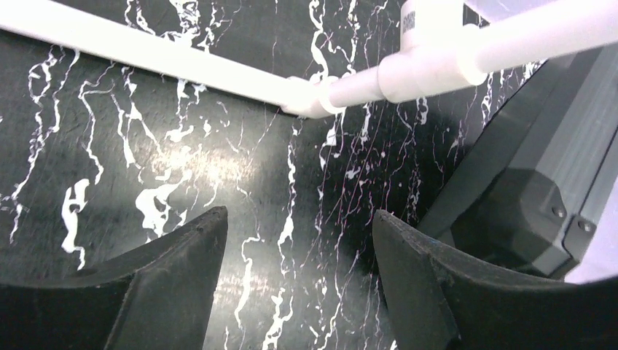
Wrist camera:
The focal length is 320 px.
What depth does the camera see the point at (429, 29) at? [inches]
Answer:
Approximately 7.4 in.
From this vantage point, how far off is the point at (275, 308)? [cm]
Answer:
The point at (275, 308) sits about 31.2 cm away.
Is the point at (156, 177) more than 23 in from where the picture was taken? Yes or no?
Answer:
no
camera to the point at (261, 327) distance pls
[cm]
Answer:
The camera is 30.5 cm from the point at (261, 327).
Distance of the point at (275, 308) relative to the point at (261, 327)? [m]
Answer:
That's roughly 0.021 m.
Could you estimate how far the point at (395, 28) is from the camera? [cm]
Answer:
Depth: 39.2 cm.
